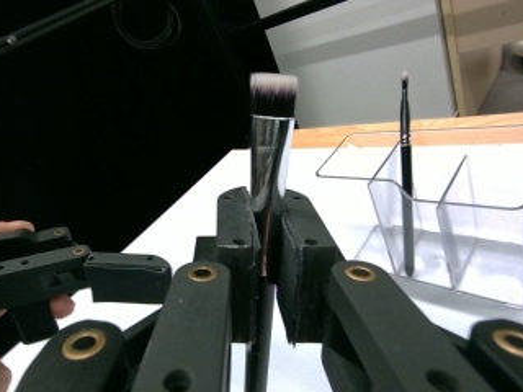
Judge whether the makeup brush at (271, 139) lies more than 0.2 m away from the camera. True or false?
false

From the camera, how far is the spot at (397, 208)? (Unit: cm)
Estimated at 24.7 cm.

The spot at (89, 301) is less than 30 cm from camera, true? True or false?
false

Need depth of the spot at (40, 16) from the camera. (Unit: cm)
Estimated at 107.1 cm.

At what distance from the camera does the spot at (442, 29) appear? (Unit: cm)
Its depth is about 129.0 cm.

